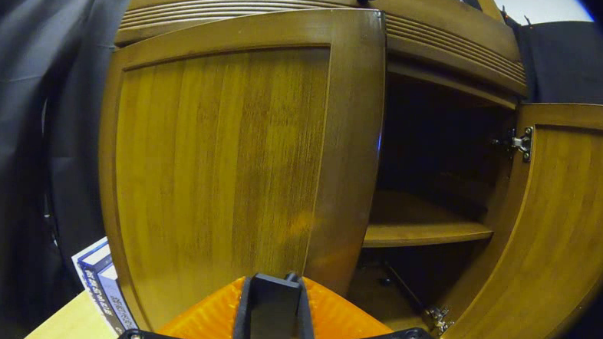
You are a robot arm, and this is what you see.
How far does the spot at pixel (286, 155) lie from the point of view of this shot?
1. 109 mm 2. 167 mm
1
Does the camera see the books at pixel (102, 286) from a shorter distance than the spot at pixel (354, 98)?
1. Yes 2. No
2
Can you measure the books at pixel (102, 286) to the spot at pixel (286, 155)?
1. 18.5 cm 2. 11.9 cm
1
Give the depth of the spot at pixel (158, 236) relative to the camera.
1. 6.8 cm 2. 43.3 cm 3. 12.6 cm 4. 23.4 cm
3
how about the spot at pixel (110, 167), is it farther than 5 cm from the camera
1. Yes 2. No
1
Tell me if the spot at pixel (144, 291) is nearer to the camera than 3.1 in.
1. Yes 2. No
2
